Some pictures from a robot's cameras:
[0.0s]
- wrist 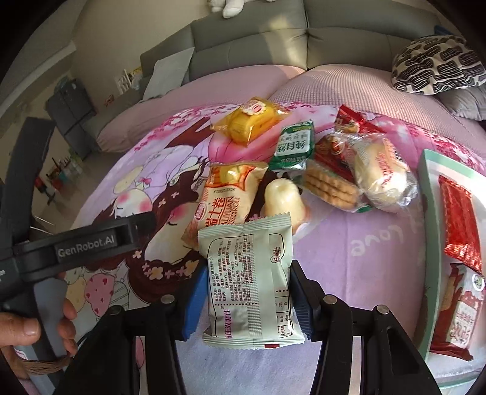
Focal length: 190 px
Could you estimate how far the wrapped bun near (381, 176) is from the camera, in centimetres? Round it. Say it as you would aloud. Ten centimetres.
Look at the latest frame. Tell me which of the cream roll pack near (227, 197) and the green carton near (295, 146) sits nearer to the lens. The cream roll pack.
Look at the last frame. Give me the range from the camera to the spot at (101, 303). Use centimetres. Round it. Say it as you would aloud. Fifteen centimetres.
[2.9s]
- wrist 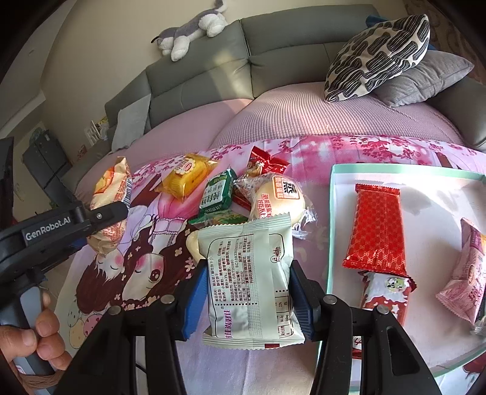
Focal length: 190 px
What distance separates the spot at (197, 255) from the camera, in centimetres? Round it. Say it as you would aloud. Twenty centimetres.
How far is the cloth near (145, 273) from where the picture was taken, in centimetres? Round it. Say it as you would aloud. Twenty-three centimetres.
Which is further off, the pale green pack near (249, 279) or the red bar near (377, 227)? The red bar.
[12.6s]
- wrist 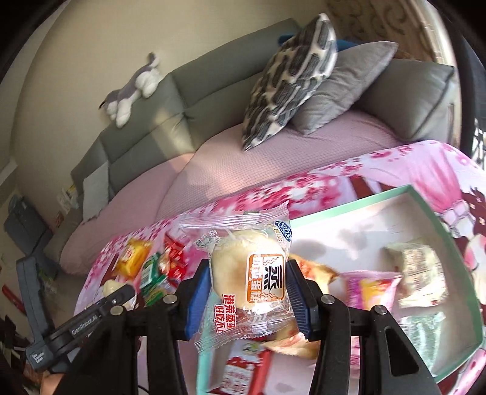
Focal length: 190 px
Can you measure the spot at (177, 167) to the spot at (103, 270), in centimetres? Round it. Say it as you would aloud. Fifty-nine centimetres.
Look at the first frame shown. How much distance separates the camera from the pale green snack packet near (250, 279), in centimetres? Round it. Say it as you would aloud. Ten centimetres.
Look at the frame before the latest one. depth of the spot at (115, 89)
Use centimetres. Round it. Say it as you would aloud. One hundred seventeen centimetres.
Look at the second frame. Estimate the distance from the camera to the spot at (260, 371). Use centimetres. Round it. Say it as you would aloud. Twelve centimetres.
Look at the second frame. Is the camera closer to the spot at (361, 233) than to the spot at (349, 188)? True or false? True.
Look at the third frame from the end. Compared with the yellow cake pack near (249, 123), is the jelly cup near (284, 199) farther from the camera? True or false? False.
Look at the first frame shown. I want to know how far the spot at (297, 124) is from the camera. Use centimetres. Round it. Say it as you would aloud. Twenty-one centimetres.
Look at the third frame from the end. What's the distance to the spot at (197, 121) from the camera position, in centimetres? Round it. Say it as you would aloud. Thirty-four centimetres.
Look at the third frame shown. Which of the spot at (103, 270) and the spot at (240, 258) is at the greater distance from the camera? The spot at (103, 270).
